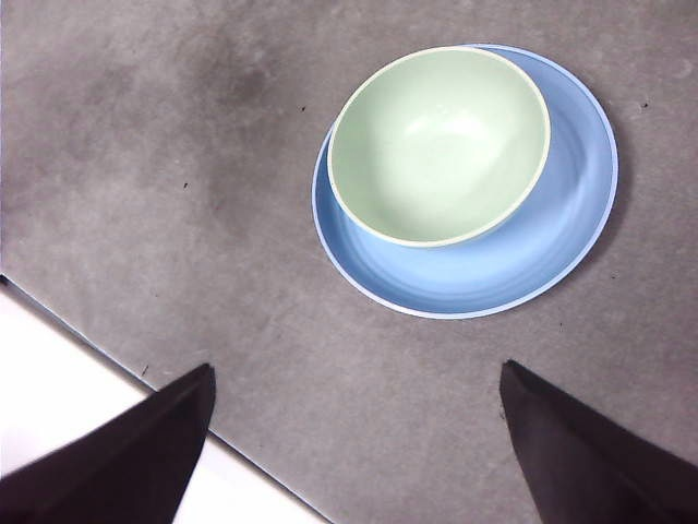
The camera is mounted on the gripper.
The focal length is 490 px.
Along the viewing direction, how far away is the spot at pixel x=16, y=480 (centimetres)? About 7.3 cm
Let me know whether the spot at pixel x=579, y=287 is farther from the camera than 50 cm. Nope
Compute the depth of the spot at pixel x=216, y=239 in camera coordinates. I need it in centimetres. About 40.1 cm
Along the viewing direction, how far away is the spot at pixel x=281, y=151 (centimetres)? About 40.9 cm
